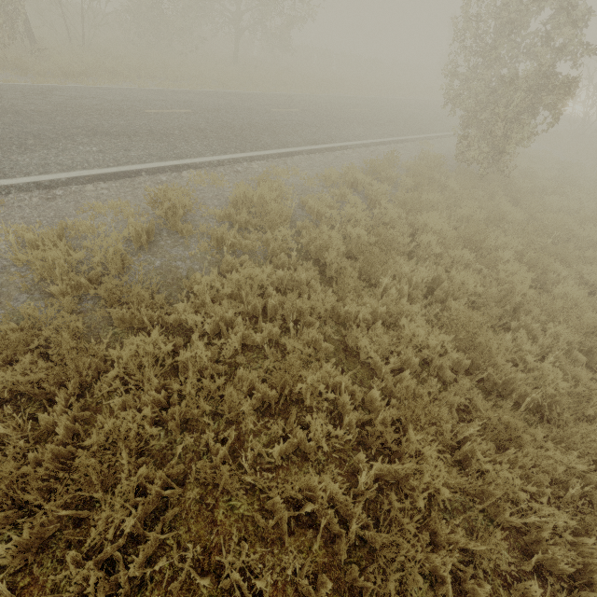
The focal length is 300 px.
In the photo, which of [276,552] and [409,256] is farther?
[409,256]

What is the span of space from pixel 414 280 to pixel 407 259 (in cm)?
84

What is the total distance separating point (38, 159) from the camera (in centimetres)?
601

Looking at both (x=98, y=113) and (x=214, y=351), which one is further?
(x=98, y=113)

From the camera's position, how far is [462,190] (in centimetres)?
880

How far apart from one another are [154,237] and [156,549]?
4.30 meters

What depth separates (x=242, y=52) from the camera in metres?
25.9

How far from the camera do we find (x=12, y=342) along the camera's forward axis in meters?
3.10

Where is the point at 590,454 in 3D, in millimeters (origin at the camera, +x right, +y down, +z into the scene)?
(3197, 1713, 3273)

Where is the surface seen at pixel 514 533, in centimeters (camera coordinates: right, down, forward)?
(212, 230, 292)

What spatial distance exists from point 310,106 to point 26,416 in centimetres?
1517

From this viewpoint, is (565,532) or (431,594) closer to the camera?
(431,594)

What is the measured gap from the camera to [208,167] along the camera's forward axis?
7.49 meters

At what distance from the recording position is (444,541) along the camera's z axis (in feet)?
8.57

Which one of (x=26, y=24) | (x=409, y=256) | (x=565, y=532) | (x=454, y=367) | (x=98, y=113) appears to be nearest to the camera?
(x=565, y=532)

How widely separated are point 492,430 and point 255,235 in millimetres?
4414

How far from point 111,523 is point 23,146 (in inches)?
296

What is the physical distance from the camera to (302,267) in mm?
5207

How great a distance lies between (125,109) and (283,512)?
11.1 meters

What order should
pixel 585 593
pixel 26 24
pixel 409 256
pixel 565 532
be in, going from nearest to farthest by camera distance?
pixel 585 593
pixel 565 532
pixel 409 256
pixel 26 24

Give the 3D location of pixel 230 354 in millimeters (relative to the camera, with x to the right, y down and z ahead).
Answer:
(-858, 716, 3785)

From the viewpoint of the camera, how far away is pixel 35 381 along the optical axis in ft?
9.64

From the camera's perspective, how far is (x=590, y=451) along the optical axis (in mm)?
3184
